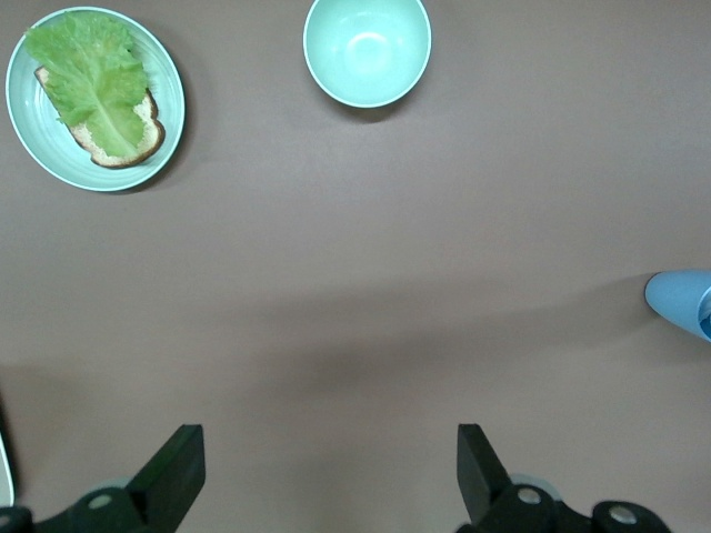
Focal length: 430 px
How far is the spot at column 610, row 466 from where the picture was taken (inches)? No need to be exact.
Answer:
Approximately 23 in.
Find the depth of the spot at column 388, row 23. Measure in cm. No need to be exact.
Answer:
Approximately 48 cm.
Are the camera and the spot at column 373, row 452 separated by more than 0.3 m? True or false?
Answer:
True.
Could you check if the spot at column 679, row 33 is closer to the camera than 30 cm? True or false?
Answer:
False.
